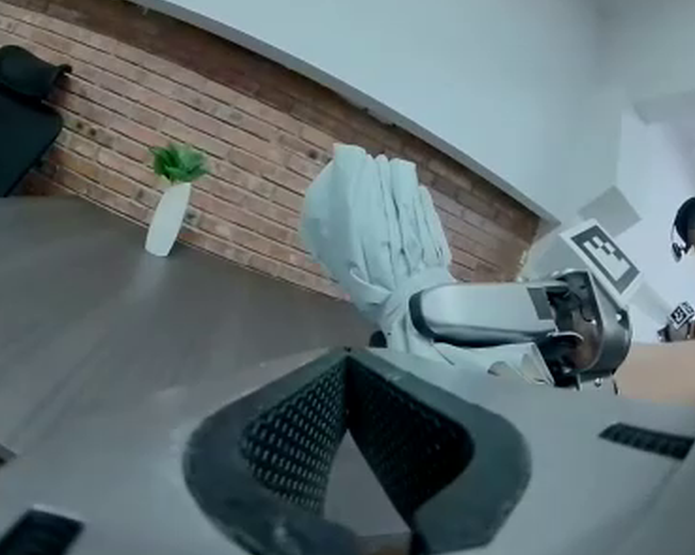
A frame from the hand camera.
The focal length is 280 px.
Which of the point at 272,407 and the umbrella at 379,232 is the camera farther from?
the umbrella at 379,232

is the point at 567,221 closer than 300 cm to the camera
yes

How far away does the point at 326,324 sit from the point where this was shot in cm?
around 79.3 cm

